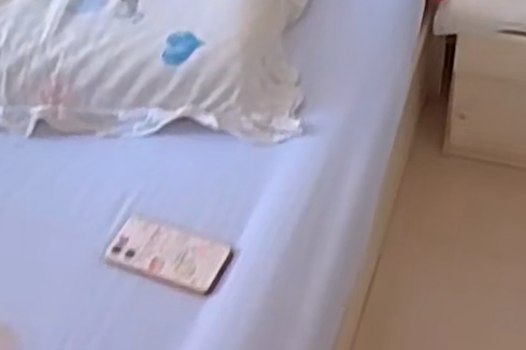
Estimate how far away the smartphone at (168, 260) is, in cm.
99.4
